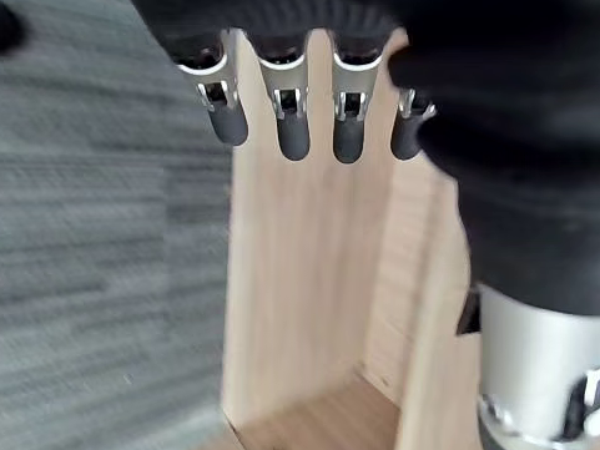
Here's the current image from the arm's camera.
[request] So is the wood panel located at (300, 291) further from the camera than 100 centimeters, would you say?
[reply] No
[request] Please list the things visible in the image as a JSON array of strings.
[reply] ["robotic hand with black and silver fingers", "light wooden panels", "grey streaked surface"]
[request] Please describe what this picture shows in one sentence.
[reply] A robotic hand with dark-tipped fingers is held in front of light wooden panels, beside a grey streaked surface.
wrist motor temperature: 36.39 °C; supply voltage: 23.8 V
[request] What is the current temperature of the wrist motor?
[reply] The wrist motor temperature is 36.39 °C.
